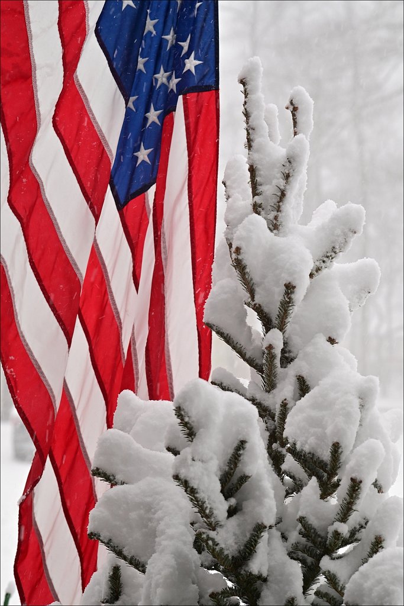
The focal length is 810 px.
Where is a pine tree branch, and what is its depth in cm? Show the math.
Position in the image: (249, 148)
Edge pixels: (243, 79), (258, 213)
Size in the image = √((258 - 243)² + (213 - 79)²) = 135 px
Actual size ≈ 18.9 cm
Depth = focal length × actual size / size in the image = 810 × 18.9 / 135 = 113.4 cm
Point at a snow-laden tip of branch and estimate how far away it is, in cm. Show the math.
Position in the image: (232, 320)
Edge pixels: (215, 284), (255, 368)
Size in the image = √((255 - 215)² + (368 - 284)²) = 93 px
Actual size ≈ 13.1 cm
Depth = focal length × actual size / size in the image = 810 × 13.1 / 93 = 114.1 cm
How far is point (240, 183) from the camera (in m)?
1.202
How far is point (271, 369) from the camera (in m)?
1.074
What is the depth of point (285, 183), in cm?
109.7
